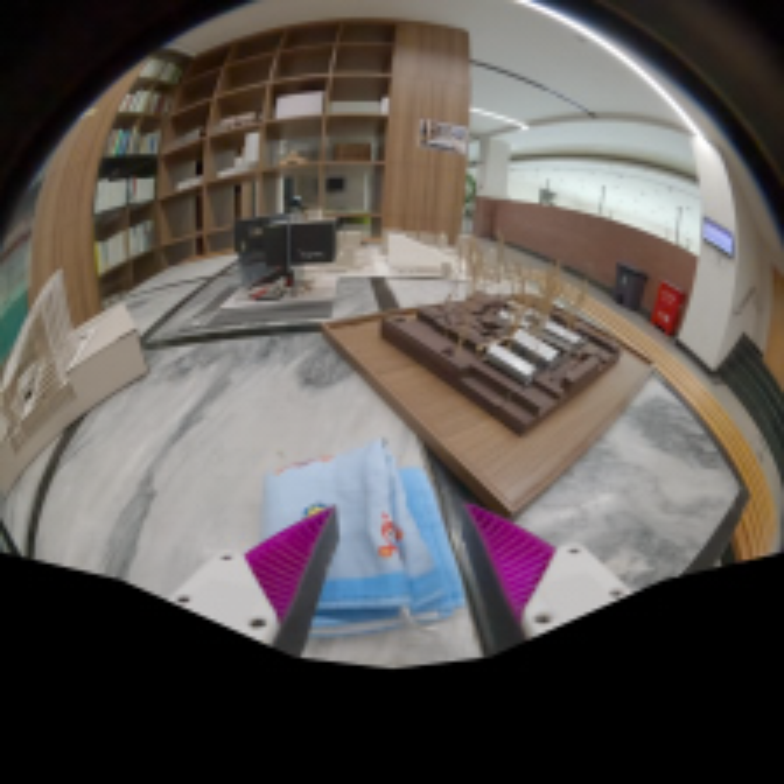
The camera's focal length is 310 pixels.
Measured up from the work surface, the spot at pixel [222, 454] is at 0cm.
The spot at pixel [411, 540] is 4cm above the work surface.
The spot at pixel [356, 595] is 4cm above the work surface.
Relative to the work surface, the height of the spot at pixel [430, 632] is 0cm.
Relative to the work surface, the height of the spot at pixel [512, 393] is 3cm.
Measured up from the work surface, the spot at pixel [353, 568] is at 4cm.
